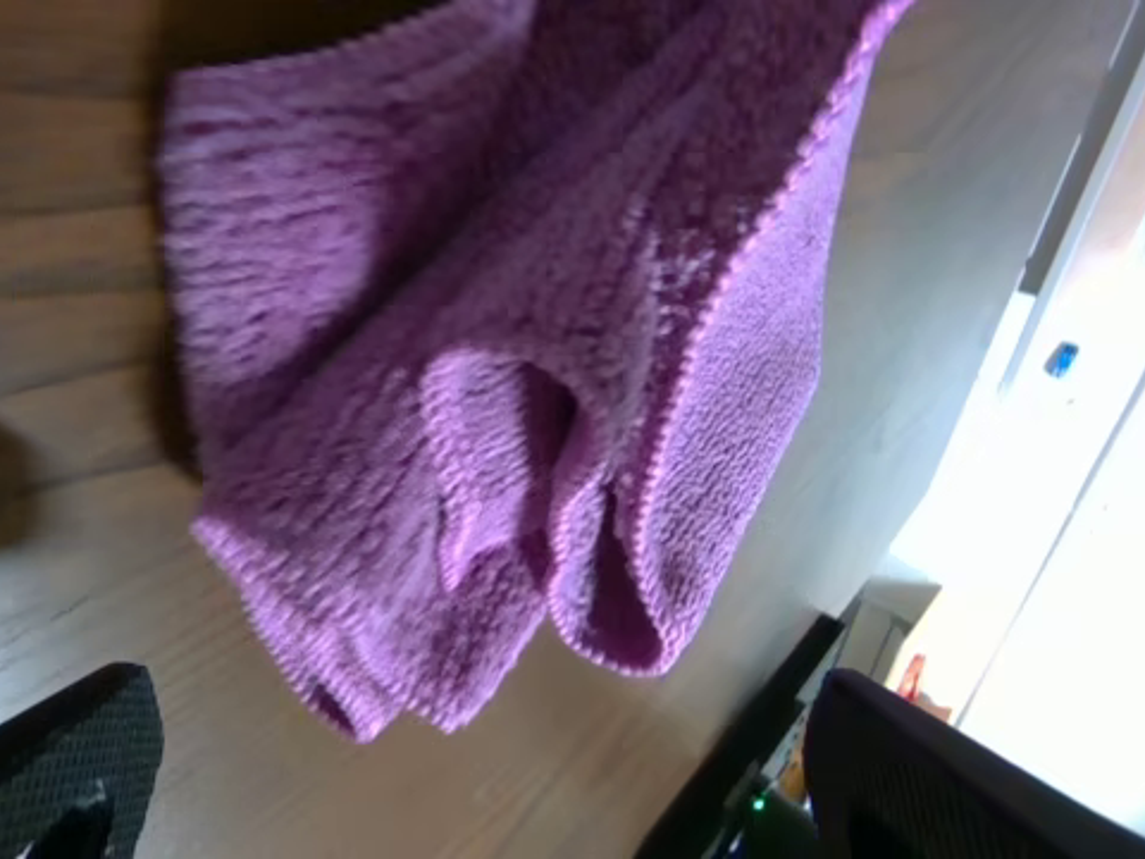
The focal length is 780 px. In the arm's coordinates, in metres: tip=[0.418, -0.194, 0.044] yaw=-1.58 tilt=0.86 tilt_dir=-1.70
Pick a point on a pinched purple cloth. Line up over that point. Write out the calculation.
Pinched purple cloth: pixel (499, 199)
Going straight down, the gripper lands at: (348, 617)
Gap right in the image ≈ 0.045 m
Gap up in the image ≈ 0.046 m
Image right, in the arm's axes = (cos(yaw), sin(yaw)) = (cos(-1.58), sin(-1.58)) = (-0.009, -1.000)
Image up, in the arm's axes = (-sin(yaw), cos(yaw)) = (1.000, -0.009)
Move = gap right × image right + gap up × image up = 0.045 × (-0.009, -1.000) + 0.046 × (1.000, -0.009) = (0.046, -0.045) m
New position = tip + move = (0.418, -0.194) + (0.046, -0.045) = (0.464, -0.239) m
Distance to move = √(0.046² + (-0.045)²) = 0.064 m
Lined up before moving (within 0.02 m)? 0.064 ≥ 0.02, so no
